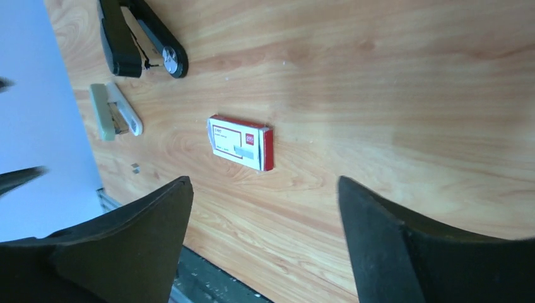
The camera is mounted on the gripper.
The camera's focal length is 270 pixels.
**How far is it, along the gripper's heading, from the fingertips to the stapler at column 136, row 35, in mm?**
The stapler at column 136, row 35: 188 mm.

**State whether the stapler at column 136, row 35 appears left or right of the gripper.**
The answer is left.

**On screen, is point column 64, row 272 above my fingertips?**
No.

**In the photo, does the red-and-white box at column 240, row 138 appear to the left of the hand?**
Yes.

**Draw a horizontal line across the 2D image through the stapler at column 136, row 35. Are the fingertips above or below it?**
The fingertips appear below the stapler at column 136, row 35 in the 2D image.

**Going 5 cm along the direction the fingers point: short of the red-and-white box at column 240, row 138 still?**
Yes.

